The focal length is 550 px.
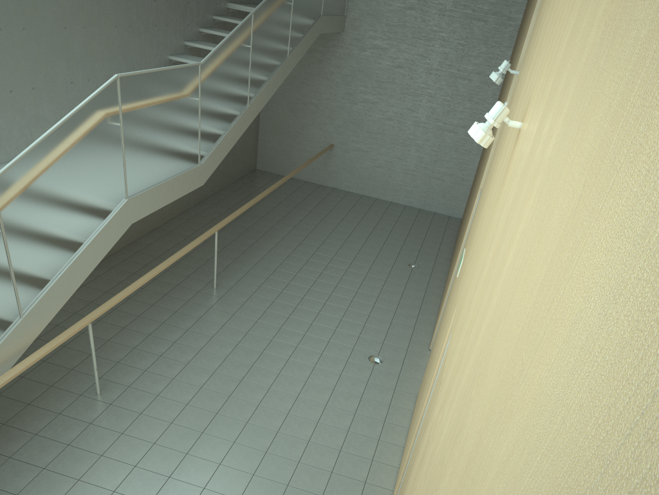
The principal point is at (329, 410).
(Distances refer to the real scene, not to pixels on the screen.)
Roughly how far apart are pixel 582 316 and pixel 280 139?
12601 millimetres

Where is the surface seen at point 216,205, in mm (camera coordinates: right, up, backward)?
(-2081, 3791, -10072)

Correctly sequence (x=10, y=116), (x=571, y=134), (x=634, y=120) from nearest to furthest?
1. (x=634, y=120)
2. (x=571, y=134)
3. (x=10, y=116)

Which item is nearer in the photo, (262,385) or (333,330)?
(262,385)

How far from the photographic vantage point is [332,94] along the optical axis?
11014 millimetres

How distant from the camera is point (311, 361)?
6458 millimetres

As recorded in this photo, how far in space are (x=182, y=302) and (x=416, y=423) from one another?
4081mm

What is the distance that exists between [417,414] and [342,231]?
632cm

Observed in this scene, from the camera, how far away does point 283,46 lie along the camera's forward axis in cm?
776

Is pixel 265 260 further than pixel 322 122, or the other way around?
pixel 322 122

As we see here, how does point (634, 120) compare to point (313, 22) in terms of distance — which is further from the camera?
point (313, 22)

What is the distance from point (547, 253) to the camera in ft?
3.12

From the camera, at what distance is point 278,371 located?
20.3 ft

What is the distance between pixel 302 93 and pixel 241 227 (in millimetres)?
3845

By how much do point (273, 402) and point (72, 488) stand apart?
6.91 ft

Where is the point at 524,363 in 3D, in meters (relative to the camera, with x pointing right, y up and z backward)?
(0.31, 0.08, -0.88)

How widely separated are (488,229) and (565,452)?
2.31 meters

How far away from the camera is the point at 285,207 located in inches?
415

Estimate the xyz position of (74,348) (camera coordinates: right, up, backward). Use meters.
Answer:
(-2.78, 0.69, -5.95)

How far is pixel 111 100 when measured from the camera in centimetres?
454

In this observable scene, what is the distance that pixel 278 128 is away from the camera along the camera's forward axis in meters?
11.6

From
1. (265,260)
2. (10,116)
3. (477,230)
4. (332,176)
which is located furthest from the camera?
(332,176)

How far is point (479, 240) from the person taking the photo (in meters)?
3.10
